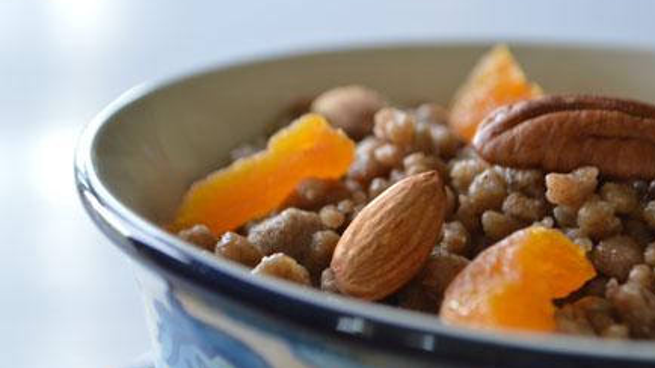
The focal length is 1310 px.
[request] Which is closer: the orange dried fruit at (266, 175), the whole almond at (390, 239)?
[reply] The whole almond.
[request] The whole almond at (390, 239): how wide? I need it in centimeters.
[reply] I'd estimate 1.1 centimeters.
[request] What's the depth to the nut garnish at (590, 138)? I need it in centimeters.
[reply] Estimated at 19.6 centimeters.
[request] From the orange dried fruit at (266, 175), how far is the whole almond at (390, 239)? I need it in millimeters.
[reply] I get 37 millimeters.
